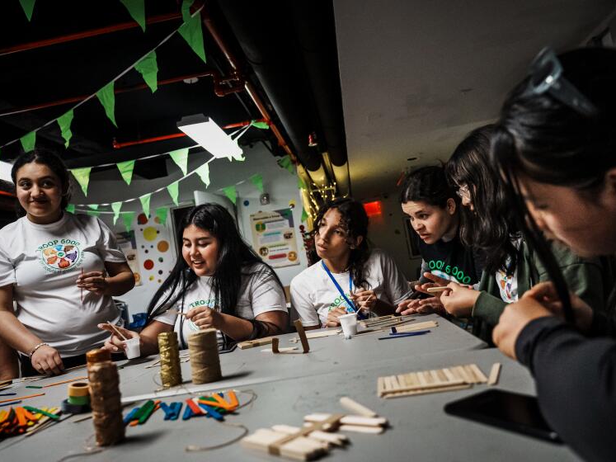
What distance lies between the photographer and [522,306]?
2.58 ft

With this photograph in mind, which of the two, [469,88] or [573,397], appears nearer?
[573,397]

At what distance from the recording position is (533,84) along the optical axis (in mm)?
706

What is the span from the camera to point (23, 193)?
2261 mm

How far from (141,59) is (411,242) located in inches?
386

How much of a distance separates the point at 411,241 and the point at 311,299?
9315 millimetres

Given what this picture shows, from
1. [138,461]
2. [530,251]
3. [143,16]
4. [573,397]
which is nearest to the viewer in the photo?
[573,397]

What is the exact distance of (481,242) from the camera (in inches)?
70.7

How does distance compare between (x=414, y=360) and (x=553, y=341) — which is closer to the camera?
(x=553, y=341)

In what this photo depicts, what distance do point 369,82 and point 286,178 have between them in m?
2.90

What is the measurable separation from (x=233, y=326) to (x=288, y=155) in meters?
4.78

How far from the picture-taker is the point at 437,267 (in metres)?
2.59

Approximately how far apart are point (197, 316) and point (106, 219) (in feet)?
20.1

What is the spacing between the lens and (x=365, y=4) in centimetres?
298

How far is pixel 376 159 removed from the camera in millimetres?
7632

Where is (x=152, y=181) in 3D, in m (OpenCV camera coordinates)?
(-2.60, -0.82, 7.27)

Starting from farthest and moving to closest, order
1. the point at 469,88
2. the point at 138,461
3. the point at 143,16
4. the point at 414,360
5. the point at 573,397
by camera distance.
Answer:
the point at 469,88, the point at 143,16, the point at 414,360, the point at 138,461, the point at 573,397

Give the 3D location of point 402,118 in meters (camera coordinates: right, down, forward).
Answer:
(1.26, -1.49, 5.65)

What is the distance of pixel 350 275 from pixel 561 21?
9.94ft

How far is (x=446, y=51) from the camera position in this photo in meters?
3.96

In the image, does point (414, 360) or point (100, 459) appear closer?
point (100, 459)

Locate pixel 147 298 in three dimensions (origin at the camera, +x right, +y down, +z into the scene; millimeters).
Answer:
(-2607, 1091, 7035)

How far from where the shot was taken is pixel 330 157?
6279mm
